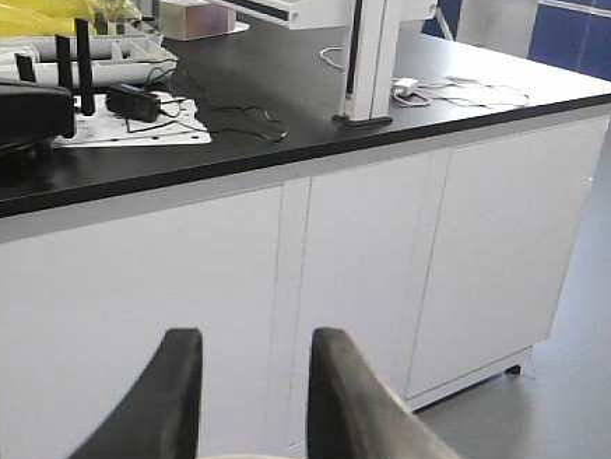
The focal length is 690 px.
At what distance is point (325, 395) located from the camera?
95mm

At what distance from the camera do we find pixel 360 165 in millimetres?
1246

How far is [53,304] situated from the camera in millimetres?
999

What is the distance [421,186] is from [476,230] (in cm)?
23.5

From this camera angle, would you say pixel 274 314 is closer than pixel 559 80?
Yes

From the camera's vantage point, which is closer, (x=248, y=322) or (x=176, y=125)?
(x=176, y=125)

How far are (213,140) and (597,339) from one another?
146.4 cm

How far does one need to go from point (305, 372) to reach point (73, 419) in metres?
0.480

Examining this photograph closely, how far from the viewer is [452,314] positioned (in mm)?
1614

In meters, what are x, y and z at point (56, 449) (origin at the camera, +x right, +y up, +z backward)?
(-0.406, -0.360, -1.116)

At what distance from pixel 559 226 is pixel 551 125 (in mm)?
308

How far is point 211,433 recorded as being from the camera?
1315 millimetres

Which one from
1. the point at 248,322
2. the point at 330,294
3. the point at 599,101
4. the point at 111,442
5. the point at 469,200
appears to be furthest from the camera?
the point at 599,101

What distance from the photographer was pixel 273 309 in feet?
4.168

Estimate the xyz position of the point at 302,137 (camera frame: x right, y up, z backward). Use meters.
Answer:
(-0.005, 0.158, -1.180)

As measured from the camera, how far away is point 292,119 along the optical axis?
1.259 meters

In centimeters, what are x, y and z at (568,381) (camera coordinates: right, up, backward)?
(68.8, -39.9, -190.0)

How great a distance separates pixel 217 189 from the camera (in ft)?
3.535

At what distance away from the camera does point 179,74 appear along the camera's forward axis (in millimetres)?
1472

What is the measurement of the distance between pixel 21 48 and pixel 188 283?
63.8cm

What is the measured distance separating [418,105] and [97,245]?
722 millimetres

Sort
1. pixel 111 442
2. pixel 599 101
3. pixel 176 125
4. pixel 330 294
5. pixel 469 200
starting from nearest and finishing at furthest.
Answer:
pixel 111 442
pixel 176 125
pixel 330 294
pixel 469 200
pixel 599 101
